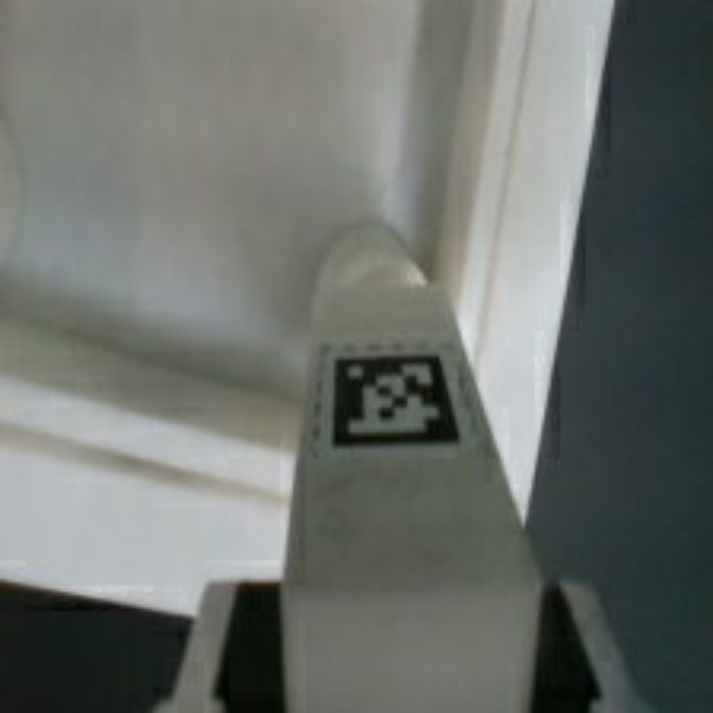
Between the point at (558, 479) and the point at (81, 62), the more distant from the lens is the point at (558, 479).
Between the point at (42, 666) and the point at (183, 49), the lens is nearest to the point at (183, 49).
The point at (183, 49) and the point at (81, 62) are 26 millimeters apart.
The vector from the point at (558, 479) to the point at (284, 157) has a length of 111 millimeters.
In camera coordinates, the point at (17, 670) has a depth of 158 millimeters.
